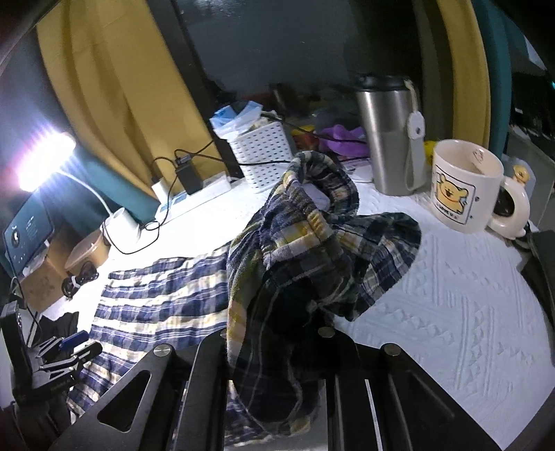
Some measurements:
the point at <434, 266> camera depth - 6.9 in
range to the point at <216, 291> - 8.4 in
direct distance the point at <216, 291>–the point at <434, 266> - 9.1 in
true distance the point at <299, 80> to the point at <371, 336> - 19.4 in
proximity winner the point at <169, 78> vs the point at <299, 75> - The point at <169, 78>
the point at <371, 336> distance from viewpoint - 6.1 in
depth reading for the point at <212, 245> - 12.9 in
